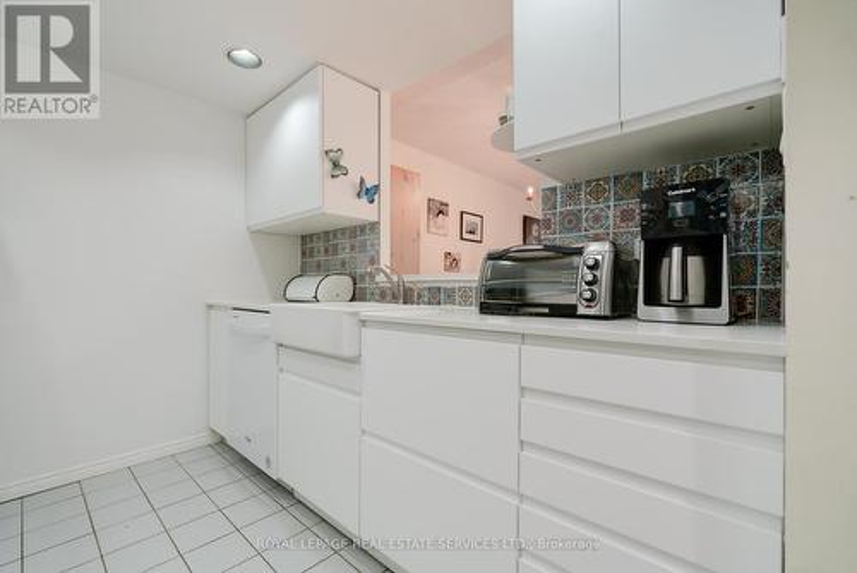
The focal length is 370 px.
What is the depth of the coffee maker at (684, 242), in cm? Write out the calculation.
Opposite edges: (686, 181), (686, 324)
True size ~ 35.3 cm
Size in the image = 324 - 181 = 143 px
Depth = focal length * true size / size in the image = 370 * 35.3 / 143 = 91.3 cm
